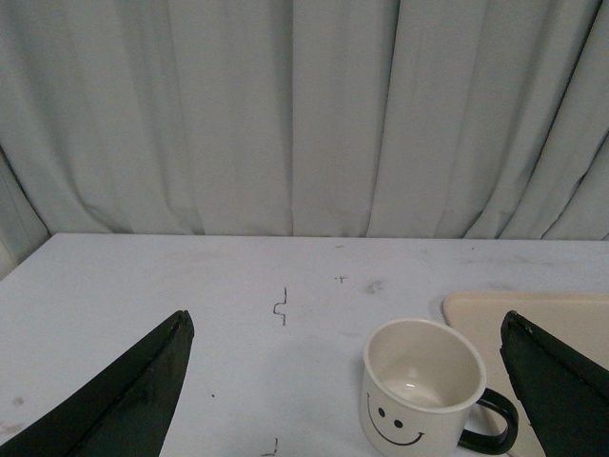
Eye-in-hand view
(1) Which side would I find the mug on relative to my fingers, left or right?
A. left
B. right
Solution: B.
(2) in the cam frame, jaws up or down toward the mug
A. up
B. down
Solution: B.
(3) What's the forward offset of the mug from the fingertips along the tool axis?
A. 171 millimeters
B. 291 millimeters
Solution: A.
